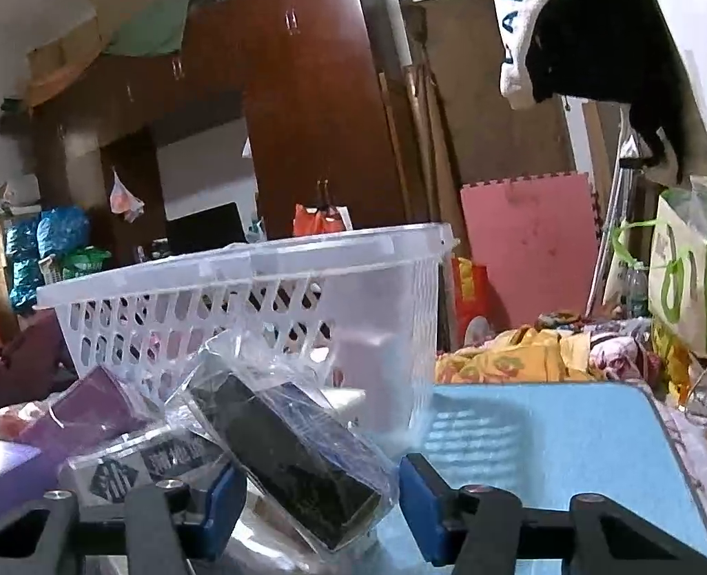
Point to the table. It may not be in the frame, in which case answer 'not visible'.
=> (550, 433)
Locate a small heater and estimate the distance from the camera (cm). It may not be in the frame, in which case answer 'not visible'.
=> not visible
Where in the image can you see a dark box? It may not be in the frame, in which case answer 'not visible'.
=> (292, 460)
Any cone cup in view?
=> no
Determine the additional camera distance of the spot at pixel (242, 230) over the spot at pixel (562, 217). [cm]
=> 51
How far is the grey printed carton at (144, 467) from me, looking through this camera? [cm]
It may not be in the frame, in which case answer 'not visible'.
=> 19
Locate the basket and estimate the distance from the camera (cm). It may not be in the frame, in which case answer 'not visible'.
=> (247, 309), 27 cm
